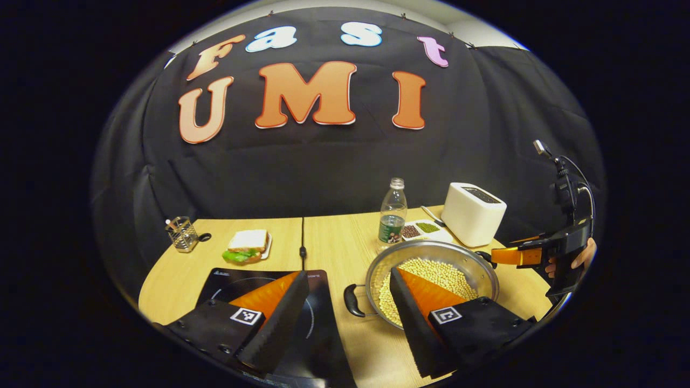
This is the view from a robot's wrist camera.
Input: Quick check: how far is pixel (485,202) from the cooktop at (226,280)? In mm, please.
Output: 693
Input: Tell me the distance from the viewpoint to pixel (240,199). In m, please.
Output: 0.663
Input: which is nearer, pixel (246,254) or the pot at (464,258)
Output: pot at (464,258)
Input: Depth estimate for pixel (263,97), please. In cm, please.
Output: 48.6
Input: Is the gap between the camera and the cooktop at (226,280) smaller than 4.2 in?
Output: no
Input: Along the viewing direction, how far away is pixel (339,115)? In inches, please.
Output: 21.9
